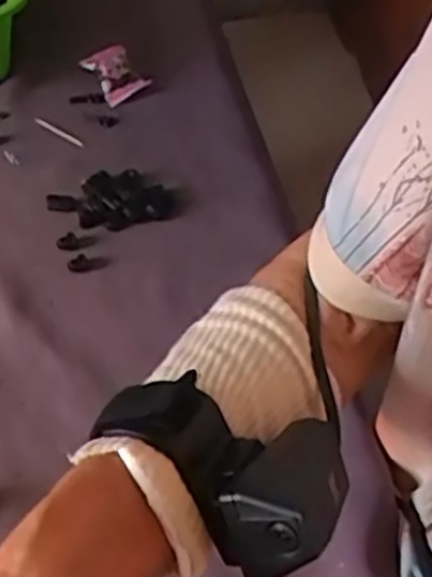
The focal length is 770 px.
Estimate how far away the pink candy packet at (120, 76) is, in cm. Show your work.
Edges: (99, 50), (133, 96)
Physical span ≈ 5.1 cm
Span in the image = √((133 - 99)² + (96 - 50)²) = 57 px
Depth = focal length × physical span / span in the image = 770 × 5.1 / 57 = 68.9 cm
